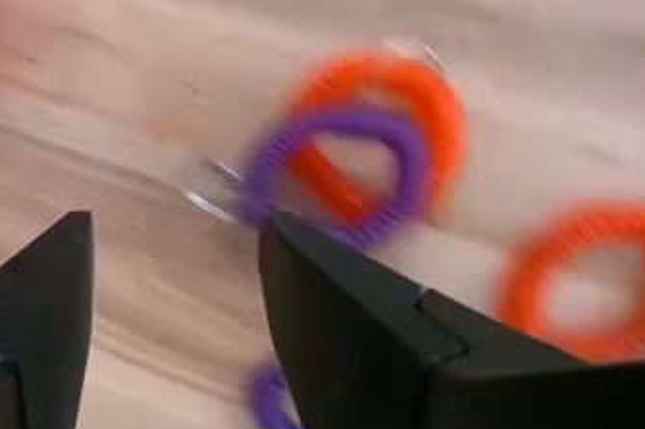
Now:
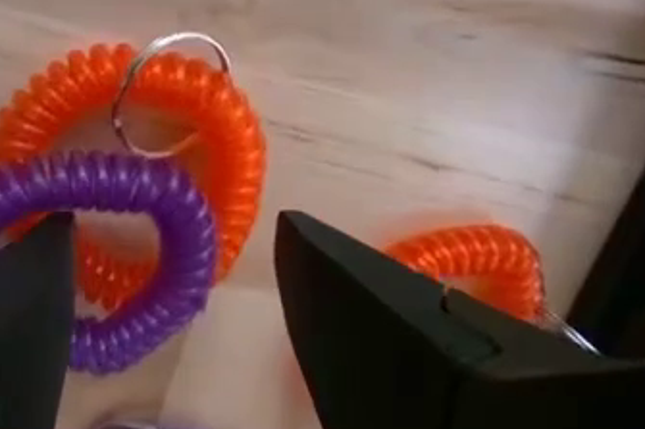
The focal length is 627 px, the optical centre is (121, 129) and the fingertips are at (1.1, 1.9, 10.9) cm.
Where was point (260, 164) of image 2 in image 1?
[467, 138]
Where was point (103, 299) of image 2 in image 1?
[351, 210]
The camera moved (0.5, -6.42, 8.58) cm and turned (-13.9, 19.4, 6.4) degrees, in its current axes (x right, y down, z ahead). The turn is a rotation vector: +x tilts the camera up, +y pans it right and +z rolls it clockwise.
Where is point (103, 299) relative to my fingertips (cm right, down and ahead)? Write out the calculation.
Match in image 1: (351, 210)
Lens distortion: small
With the camera's turn undone = (351, 210) rotated by (13.9, -19.4, -6.4) degrees = (128, 43)
Shift in y = 43 − 299 = -256 px
Pixels from centre = 43 − 129 = -86 px
Depth = (focal length × move down − pixels from centre × move ahead) / shift = (627 × (-6.42) − (-86) × 8.58) / (-256) = (-4025.34 − (-737.88)) / (-256) = -3287.46 / (-256) = 12.8 cm
Right of the camera = (x − centre x) × depth / focal length = (103 − 121) × 12.8 / 627 = -0.4 cm
Down from the camera = (y − centre y) × depth / focal length = (299 − 129) × 12.8 / 627 = 3.5 cm
Offset = (right, down, depth) − fingertips = (-0.4, 3.5, 12.8) − (1.1, 1.9, 10.9) = (-1.5, 1.6, 1.9) cm
Between the fingers? no
